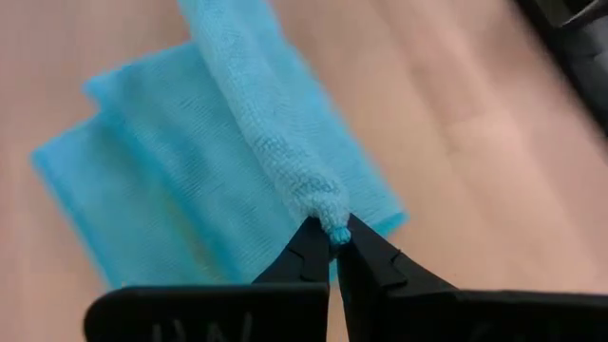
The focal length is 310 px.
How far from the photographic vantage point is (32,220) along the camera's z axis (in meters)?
0.156

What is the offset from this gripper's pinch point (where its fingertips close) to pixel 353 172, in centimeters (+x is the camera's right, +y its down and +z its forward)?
(1.3, -2.0, 4.4)

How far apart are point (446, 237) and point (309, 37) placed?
143 mm

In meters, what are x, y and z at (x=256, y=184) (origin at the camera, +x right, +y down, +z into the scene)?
(-0.025, 0.005, 0.153)

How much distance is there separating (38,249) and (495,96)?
0.873ft

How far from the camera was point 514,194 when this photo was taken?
0.551 feet

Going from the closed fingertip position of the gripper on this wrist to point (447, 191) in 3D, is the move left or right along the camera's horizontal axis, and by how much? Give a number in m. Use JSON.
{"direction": "right", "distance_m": 0.067}

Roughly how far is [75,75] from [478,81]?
9.60 inches

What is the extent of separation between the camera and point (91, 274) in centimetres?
14.9

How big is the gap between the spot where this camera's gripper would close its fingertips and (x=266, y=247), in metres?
0.048

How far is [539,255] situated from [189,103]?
20.1 cm

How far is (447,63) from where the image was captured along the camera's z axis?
192mm

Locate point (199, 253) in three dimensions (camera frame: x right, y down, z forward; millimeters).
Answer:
(-52, 39, 150)

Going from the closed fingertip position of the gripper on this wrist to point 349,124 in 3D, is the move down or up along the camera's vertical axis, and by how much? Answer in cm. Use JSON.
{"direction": "up", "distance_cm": 4.7}

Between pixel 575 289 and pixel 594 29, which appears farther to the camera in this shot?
pixel 594 29

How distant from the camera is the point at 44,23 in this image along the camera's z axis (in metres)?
0.190

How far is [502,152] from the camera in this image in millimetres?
175

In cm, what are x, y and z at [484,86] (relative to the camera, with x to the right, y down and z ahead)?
(10.9, -5.4, 18.8)

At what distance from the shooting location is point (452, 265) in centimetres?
15.5

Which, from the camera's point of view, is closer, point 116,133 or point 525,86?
point 116,133

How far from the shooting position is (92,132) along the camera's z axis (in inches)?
6.54

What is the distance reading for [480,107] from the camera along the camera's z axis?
0.602 ft

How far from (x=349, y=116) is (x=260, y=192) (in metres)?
0.069

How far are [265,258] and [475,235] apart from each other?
109mm

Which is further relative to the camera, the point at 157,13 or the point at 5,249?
the point at 157,13
